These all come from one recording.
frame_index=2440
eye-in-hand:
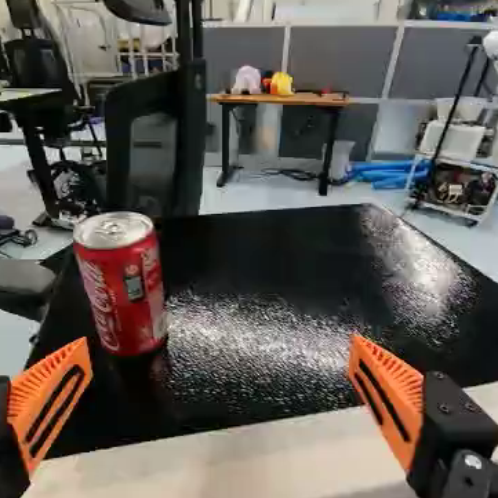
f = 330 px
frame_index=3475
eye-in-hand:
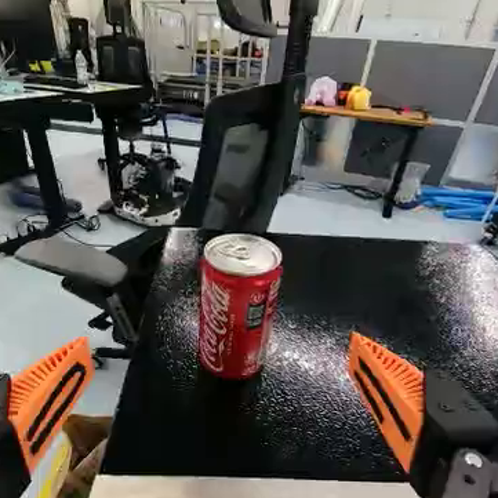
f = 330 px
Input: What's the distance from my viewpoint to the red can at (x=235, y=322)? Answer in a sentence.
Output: The distance between the camera and the red can at (x=235, y=322) comes out to 23.2 cm.
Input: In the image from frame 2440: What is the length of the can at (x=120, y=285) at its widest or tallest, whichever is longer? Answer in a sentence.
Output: From one end to the other, the can at (x=120, y=285) is roughly 11.2 cm.
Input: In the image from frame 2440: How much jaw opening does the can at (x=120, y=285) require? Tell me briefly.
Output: The can at (x=120, y=285) is roughly 5.6 cm across.
